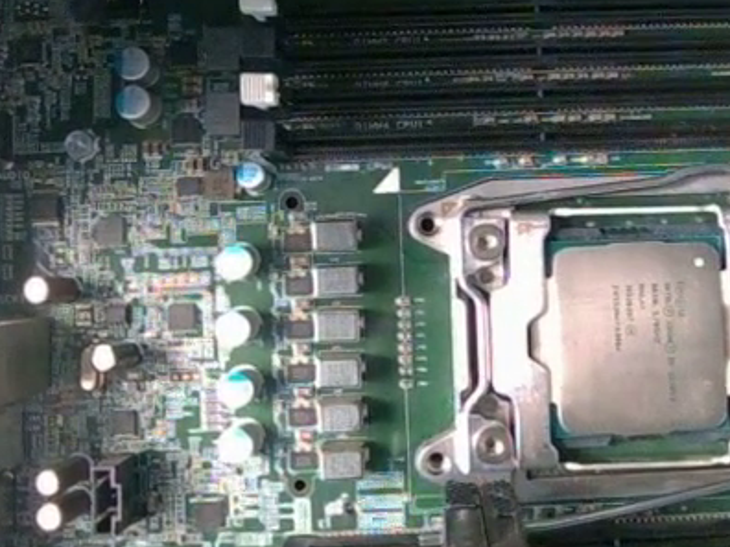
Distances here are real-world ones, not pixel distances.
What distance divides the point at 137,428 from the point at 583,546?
0.107m

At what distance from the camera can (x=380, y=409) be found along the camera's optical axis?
174 mm

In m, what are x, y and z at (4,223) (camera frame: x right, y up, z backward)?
(-0.085, 0.012, -0.180)

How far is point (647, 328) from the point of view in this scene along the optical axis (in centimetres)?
16.1

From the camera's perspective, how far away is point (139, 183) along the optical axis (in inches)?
6.99

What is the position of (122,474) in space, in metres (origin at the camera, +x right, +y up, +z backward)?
(-0.053, -0.044, -0.169)

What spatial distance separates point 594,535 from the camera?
0.550 feet

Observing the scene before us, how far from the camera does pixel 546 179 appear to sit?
169 millimetres

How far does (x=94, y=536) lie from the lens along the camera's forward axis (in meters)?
0.180

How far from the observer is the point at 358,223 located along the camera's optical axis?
0.557ft

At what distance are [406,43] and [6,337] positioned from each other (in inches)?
4.30

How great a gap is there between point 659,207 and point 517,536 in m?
0.086

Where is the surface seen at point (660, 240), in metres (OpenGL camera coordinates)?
(0.069, 0.008, -0.163)

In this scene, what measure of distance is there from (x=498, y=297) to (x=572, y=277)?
0.017m

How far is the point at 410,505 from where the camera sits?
0.572 feet

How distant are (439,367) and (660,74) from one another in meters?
0.088

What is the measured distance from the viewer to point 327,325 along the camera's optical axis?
16.8 cm

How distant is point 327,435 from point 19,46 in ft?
0.390
